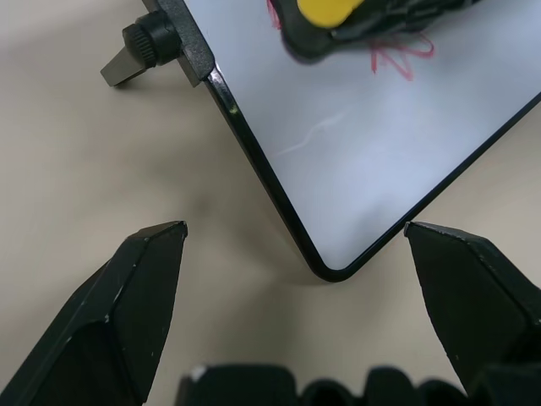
3D distance between the surface at (319, 135) and the surface at (338, 222) (cm): 3.3
the surface at (233, 266) / the surface at (249, 293) distance (cm): 1.2
Distance (the surface at (305, 207), the surface at (114, 290)) (cm): 7.1
